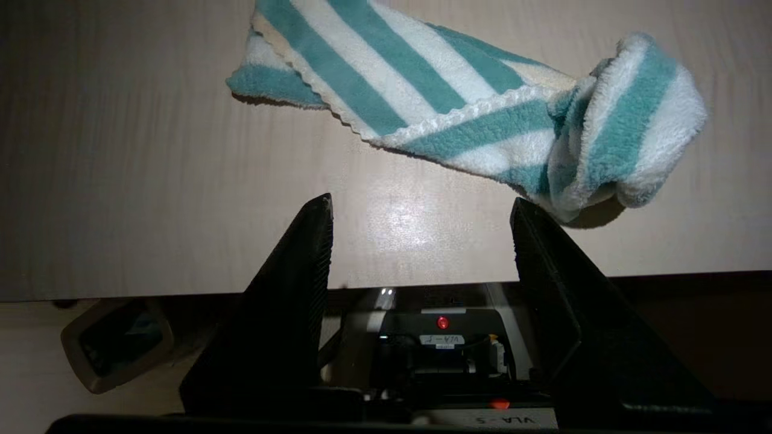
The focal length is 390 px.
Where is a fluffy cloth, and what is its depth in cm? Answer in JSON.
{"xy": [443, 98], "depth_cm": 35.9}
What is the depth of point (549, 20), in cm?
39.6
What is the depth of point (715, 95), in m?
0.394
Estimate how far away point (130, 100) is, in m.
0.376
